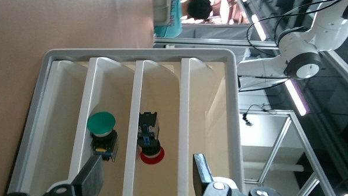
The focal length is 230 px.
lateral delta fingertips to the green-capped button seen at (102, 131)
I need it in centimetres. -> Should be 7.2 cm left.
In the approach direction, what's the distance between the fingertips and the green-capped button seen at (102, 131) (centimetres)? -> Still 14.1 cm.
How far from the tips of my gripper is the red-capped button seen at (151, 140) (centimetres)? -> About 15.5 cm.
